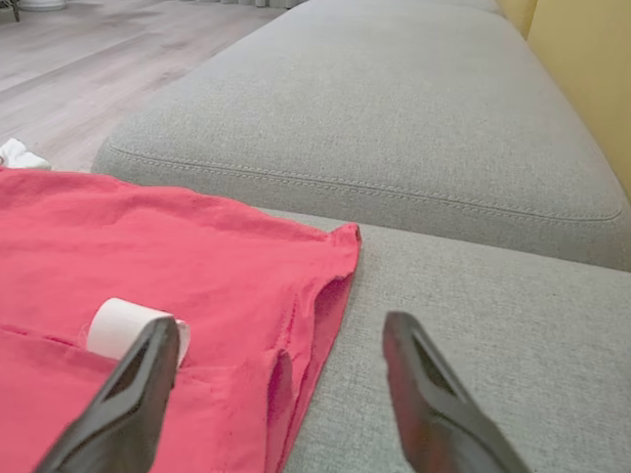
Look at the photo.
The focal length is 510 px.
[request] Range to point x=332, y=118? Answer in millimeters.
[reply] 541 mm
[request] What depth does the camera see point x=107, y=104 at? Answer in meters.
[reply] 1.650 m
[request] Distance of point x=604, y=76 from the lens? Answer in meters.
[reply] 0.722 m
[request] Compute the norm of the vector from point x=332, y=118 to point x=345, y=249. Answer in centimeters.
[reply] 29.6 cm
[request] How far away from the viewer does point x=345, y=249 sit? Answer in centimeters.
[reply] 27.3 cm
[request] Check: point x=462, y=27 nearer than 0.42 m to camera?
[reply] No
